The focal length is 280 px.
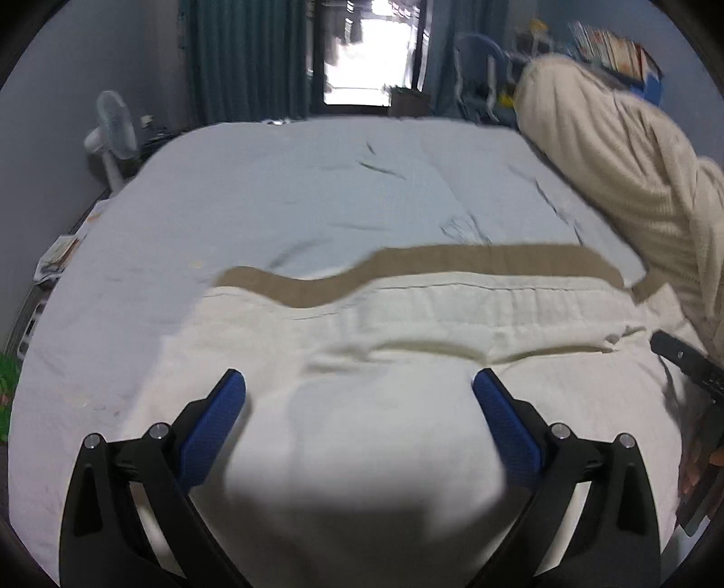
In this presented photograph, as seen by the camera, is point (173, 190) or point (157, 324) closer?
point (157, 324)

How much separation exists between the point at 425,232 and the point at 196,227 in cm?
26.7

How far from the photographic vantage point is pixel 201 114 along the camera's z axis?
4.655ft

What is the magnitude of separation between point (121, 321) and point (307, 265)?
0.19 metres

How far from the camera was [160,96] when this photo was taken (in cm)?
119.4

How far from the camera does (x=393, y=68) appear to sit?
1614mm

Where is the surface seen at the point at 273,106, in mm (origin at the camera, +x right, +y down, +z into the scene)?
(-599, -1308, 1532)

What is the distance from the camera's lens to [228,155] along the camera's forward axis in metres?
0.41

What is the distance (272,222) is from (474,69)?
4.067ft

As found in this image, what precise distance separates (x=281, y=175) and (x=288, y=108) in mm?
1693

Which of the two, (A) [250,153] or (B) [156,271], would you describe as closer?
(B) [156,271]

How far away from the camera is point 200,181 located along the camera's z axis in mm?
353

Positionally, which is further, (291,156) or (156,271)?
(291,156)

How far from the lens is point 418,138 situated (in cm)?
52.2

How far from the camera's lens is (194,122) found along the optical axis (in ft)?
4.75

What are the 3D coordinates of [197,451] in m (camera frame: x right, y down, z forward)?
(-0.049, 0.047, 0.064)

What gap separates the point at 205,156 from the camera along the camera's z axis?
1.346 ft

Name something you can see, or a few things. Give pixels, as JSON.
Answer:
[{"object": "cream garment", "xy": [407, 317]}]
